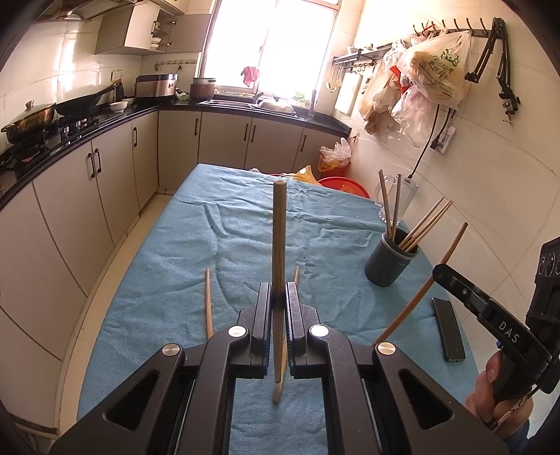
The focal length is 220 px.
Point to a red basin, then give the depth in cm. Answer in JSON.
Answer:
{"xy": [345, 186], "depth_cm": 106.6}

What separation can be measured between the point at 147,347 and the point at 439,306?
0.548 m

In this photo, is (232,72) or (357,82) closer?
(357,82)

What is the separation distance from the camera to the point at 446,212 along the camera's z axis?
0.564m

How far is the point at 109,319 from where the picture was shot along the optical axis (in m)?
0.208

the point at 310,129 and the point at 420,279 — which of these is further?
the point at 310,129

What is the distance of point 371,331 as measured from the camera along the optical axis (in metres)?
0.304

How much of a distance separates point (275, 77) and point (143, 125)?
48.82 inches

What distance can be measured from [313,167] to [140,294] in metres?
1.514

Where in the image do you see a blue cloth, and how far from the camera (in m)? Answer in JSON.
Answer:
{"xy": [245, 223], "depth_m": 0.445}

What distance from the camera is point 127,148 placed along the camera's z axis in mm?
972

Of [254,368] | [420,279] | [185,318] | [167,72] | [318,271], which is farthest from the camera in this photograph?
[167,72]

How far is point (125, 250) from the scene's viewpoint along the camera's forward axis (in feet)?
3.690

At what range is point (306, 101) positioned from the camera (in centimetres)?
172.2

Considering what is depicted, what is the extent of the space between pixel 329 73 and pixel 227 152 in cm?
117.2

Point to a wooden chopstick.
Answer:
(279, 237)

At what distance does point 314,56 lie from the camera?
1.462 metres

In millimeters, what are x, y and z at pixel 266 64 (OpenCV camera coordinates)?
(-107, -1542, 1516)

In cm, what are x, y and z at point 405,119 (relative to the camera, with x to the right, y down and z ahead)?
(49.7, -44.3, 64.7)

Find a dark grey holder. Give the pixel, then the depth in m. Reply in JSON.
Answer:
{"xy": [388, 261], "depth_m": 0.360}

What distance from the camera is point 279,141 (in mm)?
1445
